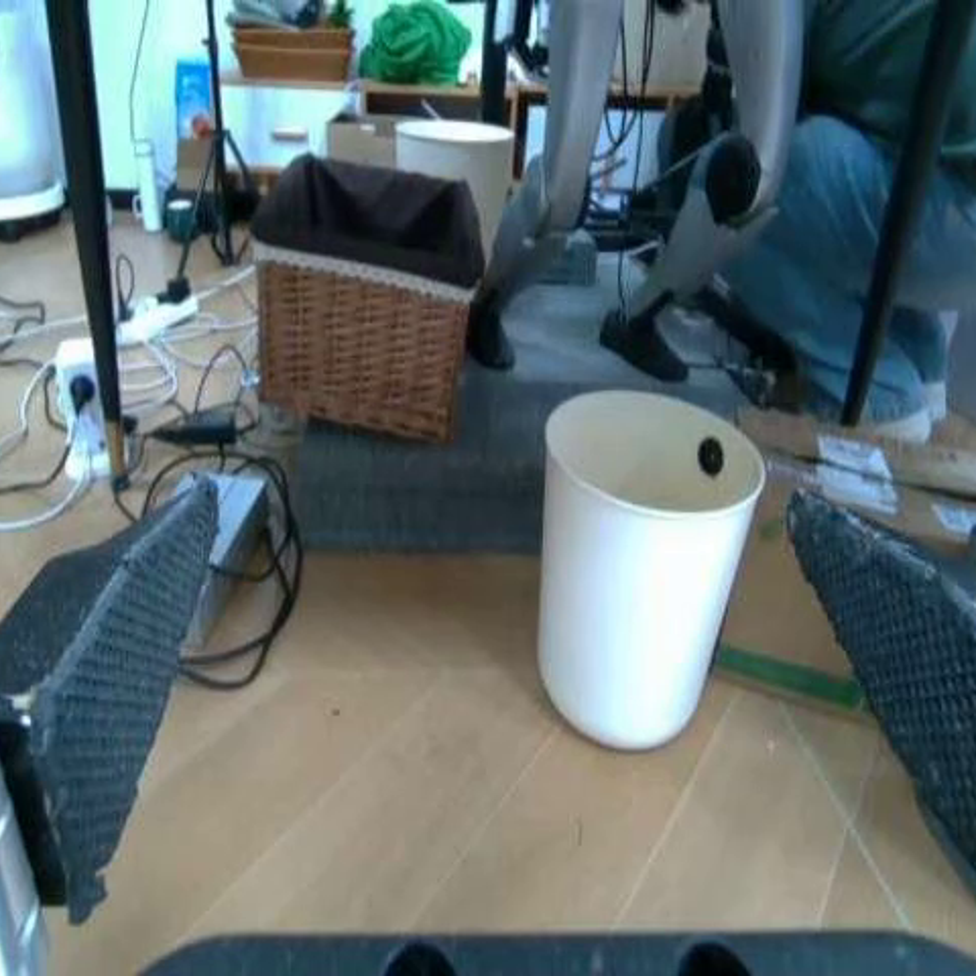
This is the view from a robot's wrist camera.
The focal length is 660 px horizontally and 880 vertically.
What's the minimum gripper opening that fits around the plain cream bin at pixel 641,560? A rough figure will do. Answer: Something like 20 centimeters.
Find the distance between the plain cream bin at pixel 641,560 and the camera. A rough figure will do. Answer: 63 centimeters.
